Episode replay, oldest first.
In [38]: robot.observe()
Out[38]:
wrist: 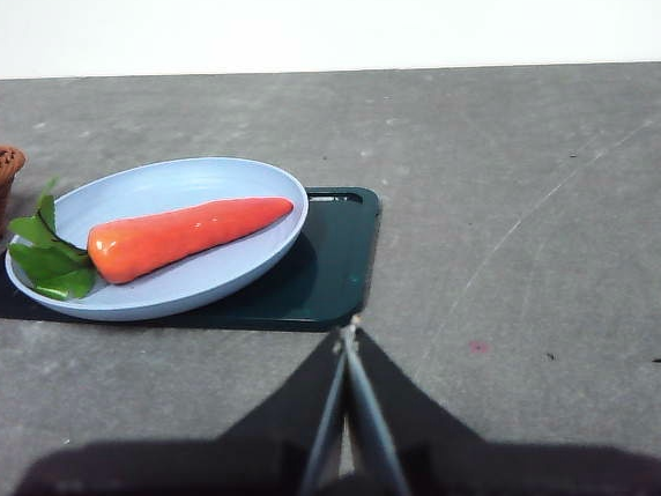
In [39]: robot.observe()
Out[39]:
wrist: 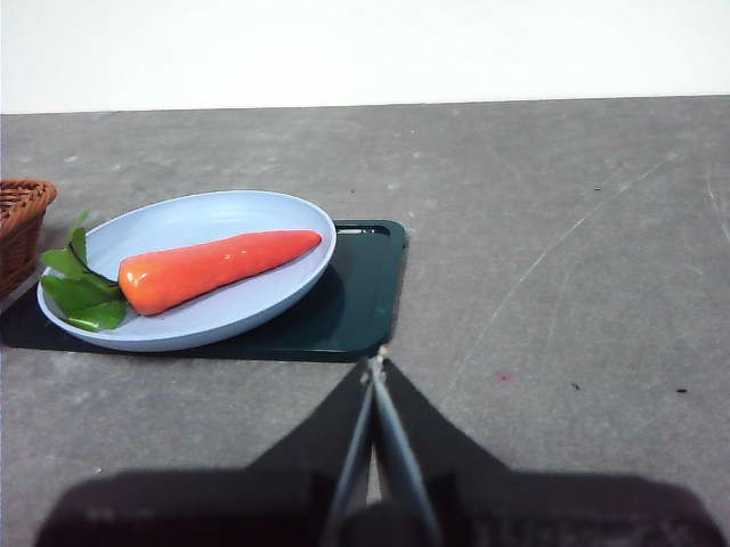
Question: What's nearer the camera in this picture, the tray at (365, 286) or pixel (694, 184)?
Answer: tray at (365, 286)

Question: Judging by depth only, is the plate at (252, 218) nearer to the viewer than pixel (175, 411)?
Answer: No

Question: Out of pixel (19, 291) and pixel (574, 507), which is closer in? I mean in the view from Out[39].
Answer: pixel (574, 507)

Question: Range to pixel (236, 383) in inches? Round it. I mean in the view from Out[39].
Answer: 12

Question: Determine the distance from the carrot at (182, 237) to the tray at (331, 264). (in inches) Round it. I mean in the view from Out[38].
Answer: 4

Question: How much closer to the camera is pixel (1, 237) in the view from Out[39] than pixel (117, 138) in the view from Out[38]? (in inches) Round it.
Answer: 10

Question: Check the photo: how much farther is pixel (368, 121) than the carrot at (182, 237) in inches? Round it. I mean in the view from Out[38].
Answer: 9

